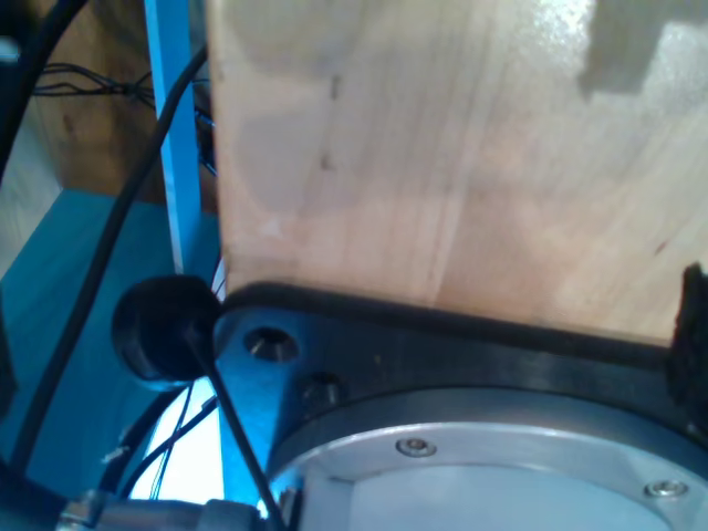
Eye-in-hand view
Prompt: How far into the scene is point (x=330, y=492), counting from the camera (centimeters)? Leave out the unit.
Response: 15.3

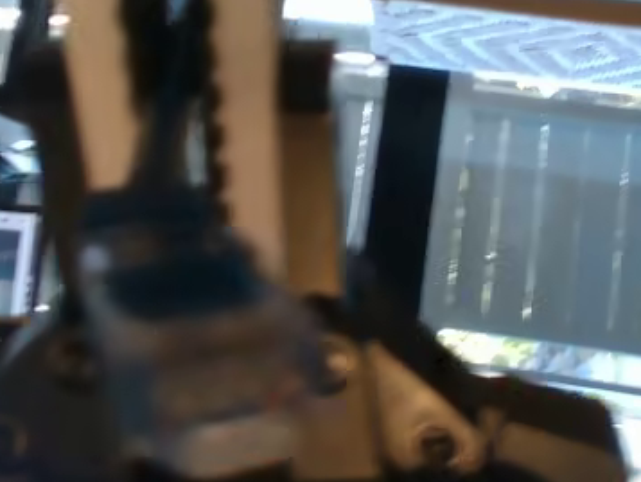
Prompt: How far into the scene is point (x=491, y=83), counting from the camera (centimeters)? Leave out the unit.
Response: 252.2

